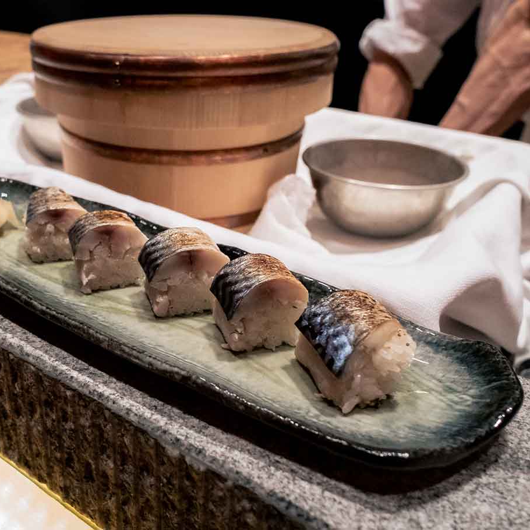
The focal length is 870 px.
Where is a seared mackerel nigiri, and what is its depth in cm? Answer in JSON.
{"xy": [353, 348], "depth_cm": 44.1}
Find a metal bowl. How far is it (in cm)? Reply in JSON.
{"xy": [381, 183], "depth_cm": 70.6}
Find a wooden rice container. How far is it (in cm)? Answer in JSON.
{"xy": [184, 106], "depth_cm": 61.2}
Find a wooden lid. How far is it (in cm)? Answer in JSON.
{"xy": [182, 48], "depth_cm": 61.5}
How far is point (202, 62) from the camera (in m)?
0.594
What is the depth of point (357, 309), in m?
0.457
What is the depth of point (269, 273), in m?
0.482
